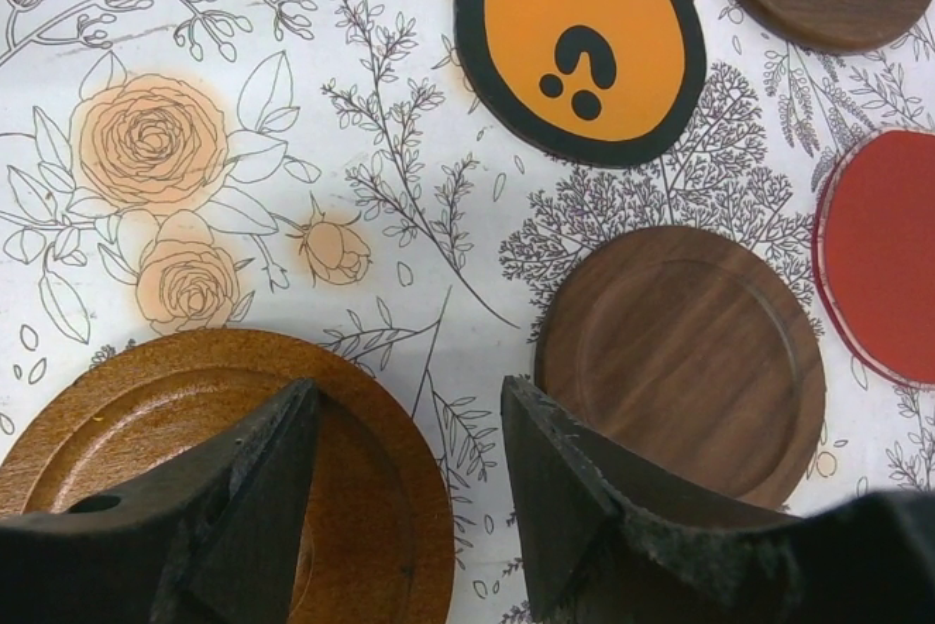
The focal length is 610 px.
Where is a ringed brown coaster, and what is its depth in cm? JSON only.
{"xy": [677, 356], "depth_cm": 17.4}
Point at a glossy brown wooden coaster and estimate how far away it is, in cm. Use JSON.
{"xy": [835, 10], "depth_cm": 20.4}
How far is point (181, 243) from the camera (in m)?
0.161
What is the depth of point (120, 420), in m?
0.143
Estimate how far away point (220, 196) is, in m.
0.164
